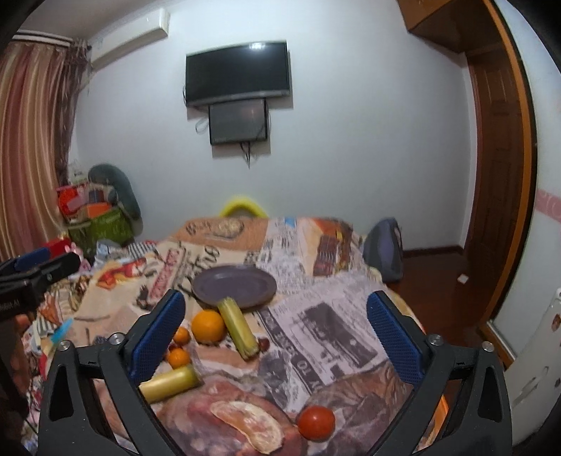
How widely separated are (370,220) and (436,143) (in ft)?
2.95

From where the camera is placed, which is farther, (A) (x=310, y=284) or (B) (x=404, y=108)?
(B) (x=404, y=108)

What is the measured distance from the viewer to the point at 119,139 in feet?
4.41

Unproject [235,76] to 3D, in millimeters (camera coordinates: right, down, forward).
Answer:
(-290, -1010, 1184)

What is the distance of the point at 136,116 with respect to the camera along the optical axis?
129.8 cm

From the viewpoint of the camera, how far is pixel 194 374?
0.24m

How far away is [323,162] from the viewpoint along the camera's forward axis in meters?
1.46

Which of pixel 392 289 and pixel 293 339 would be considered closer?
pixel 293 339

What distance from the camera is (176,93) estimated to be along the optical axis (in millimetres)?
1264

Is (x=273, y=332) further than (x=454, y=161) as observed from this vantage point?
No

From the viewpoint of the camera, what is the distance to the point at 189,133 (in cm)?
137.3

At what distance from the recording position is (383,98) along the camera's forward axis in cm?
127.7

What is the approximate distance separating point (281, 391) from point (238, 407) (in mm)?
73

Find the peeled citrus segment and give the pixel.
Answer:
(247,425)

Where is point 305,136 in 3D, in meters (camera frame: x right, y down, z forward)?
(0.173, -0.626, 1.396)

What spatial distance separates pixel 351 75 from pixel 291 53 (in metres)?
0.45

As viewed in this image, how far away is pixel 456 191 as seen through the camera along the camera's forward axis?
1.50 metres

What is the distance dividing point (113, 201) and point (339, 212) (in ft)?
5.81

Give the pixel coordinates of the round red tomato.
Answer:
[315,423]
